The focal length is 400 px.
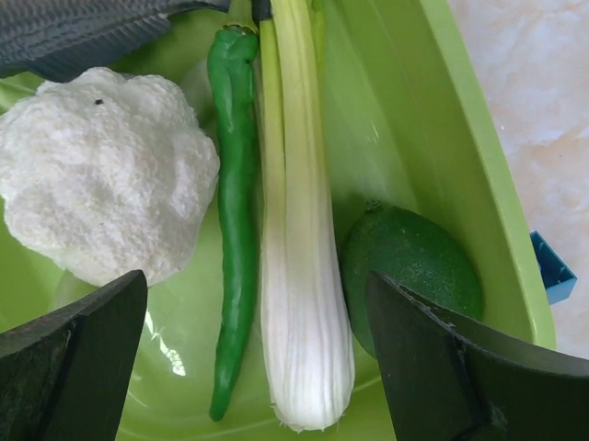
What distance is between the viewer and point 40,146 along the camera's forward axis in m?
0.159

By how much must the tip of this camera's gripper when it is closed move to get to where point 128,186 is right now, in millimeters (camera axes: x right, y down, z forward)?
(-55, -36, 14)

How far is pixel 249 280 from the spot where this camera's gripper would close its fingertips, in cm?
7.3

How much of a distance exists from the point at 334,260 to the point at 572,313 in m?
0.154

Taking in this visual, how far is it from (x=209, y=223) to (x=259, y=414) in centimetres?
12.7

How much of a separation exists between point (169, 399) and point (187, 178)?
0.173 metres

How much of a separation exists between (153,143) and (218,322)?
0.132 metres

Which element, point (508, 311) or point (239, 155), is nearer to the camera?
point (508, 311)

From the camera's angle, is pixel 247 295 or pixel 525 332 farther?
pixel 247 295

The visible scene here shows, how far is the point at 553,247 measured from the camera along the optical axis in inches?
9.27

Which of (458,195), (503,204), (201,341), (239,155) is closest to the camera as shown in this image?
(503,204)

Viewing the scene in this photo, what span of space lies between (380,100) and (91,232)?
0.161 m

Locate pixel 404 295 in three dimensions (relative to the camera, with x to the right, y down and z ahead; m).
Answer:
(0.031, 0.021, 0.115)

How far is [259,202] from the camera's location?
0.708 ft

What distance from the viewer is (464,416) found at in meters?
0.079

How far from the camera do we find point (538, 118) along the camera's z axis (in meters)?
0.225

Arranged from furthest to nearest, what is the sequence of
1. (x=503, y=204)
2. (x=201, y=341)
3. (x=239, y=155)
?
(x=201, y=341) → (x=239, y=155) → (x=503, y=204)

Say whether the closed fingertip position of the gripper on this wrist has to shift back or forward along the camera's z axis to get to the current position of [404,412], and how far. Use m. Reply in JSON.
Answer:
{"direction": "back", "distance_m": 0.038}

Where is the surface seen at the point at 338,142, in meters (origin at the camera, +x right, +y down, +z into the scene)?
(0.025, -0.045, 0.232)

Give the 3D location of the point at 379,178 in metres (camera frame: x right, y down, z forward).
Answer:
(0.048, -0.024, 0.233)

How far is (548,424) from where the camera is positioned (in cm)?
5.8

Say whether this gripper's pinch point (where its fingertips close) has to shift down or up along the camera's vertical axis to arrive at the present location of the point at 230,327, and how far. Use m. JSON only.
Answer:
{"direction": "down", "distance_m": 0.041}

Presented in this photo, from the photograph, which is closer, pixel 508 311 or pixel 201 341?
pixel 508 311

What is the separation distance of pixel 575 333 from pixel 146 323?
26.4 cm

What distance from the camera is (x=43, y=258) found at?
10.09 inches

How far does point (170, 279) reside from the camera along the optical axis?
25.1 centimetres

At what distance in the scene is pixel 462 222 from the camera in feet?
0.611
